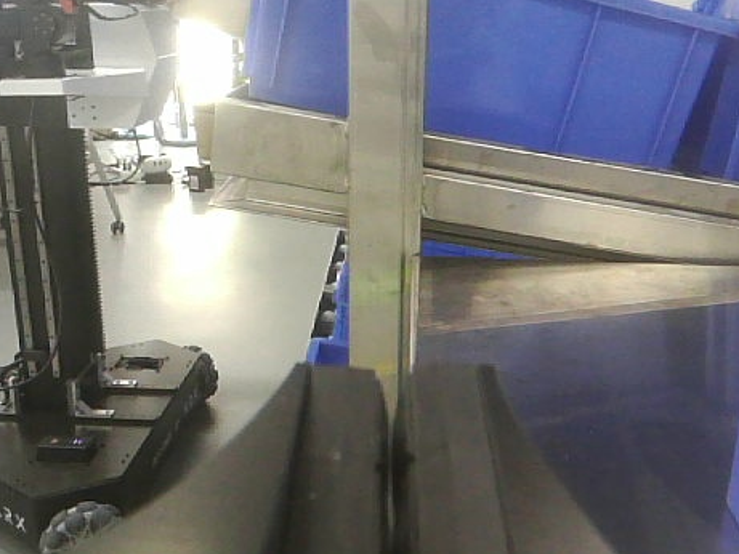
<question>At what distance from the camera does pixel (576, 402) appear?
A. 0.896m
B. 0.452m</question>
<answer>B.</answer>
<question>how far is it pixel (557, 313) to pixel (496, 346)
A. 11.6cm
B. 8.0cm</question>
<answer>B.</answer>
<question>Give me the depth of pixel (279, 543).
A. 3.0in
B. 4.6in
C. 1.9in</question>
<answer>A.</answer>
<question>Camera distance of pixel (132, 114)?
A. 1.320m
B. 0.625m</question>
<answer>A.</answer>
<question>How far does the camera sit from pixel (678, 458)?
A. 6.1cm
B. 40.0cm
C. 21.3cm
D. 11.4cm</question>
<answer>B.</answer>
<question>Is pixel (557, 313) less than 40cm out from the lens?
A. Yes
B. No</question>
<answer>B.</answer>
